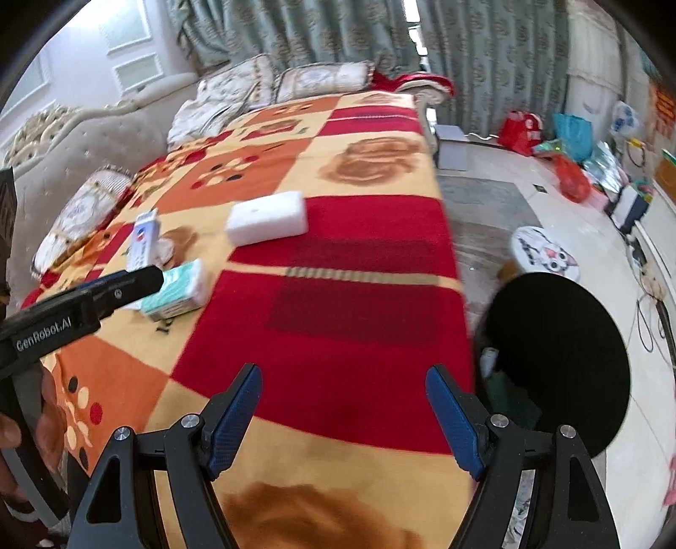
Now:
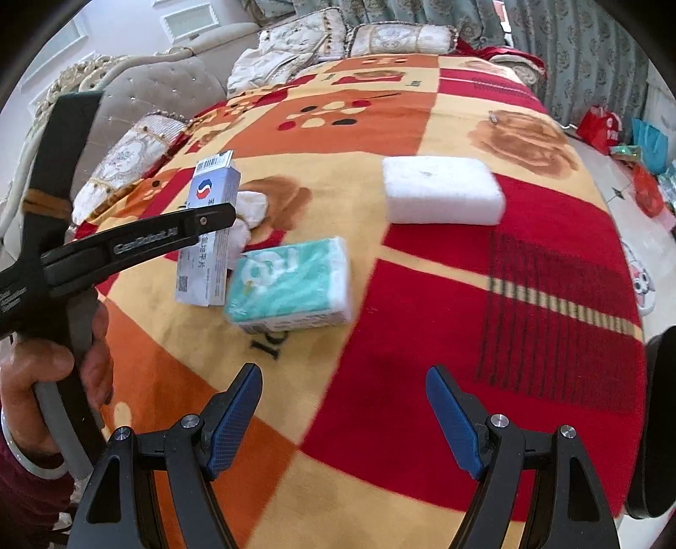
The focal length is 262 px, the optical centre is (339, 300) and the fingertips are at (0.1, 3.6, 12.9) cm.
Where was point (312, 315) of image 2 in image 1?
[177, 302]
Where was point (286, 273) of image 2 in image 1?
[171, 283]
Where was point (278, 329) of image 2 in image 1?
[167, 315]
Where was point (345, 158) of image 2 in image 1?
[225, 207]
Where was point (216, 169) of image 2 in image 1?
[148, 222]
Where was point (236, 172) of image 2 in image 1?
[159, 224]
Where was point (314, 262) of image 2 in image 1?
[184, 275]
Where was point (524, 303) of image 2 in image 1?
[312, 278]
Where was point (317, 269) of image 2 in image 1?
[184, 279]
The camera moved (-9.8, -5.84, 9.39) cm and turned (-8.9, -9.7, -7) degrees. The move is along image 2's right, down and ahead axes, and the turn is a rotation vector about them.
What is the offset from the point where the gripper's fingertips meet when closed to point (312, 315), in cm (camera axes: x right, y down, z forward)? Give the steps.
Same point in image 1: (177, 302)
Lens distortion: too large to triangulate
Depth by eye ≈ 14.2 cm
Right of the camera = (x − centre x) × depth / focal length = (312 − 339) × 14.2 / 262 = -1.5 cm
Down from the camera = (y − centre y) × depth / focal length = (315 − 300) × 14.2 / 262 = 0.8 cm
From the fingertips = (right, down, depth) − fingertips = (-1.5, 0.8, 14.2) − (0.1, 3.6, 12.9) = (-1.6, -2.8, 1.3) cm
Between the fingers? no
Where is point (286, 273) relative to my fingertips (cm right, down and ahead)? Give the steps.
Same point in image 1: (171, 283)
Lens distortion: too large to triangulate
Depth by eye ≈ 15.8 cm
Right of the camera = (x − centre x) × depth / focal length = (286 − 339) × 15.8 / 262 = -3.2 cm
Down from the camera = (y − centre y) × depth / focal length = (273 − 300) × 15.8 / 262 = -1.6 cm
From the fingertips = (right, down, depth) − fingertips = (-3.2, -1.6, 15.8) − (0.1, 3.6, 12.9) = (-3.3, -5.2, 2.9) cm
Between the fingers? no
